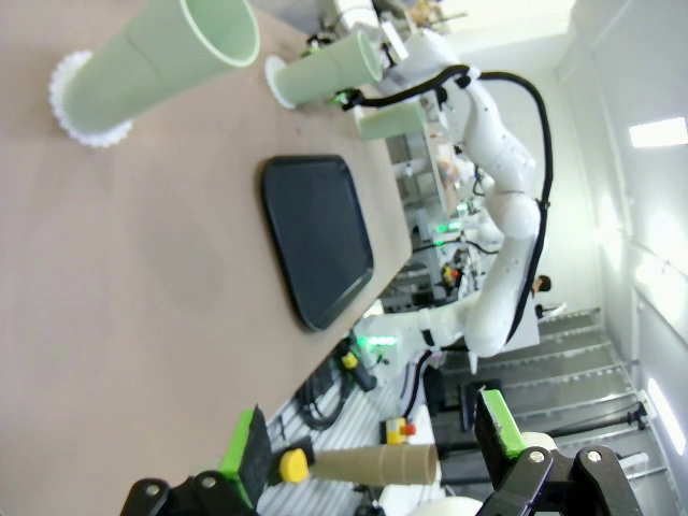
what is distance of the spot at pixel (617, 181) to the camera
roughly 333.4 centimetres
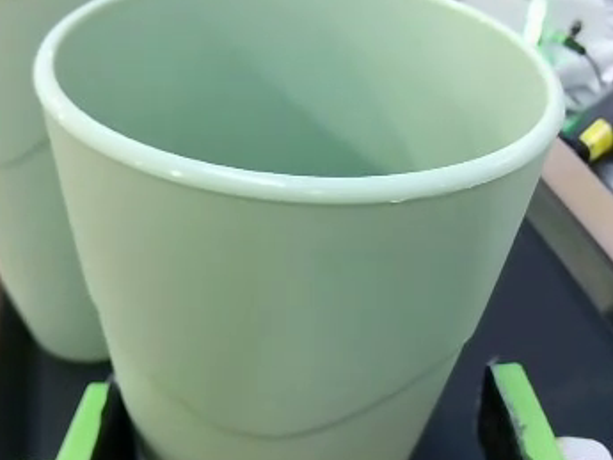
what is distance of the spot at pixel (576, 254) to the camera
roughly 27.7 centimetres
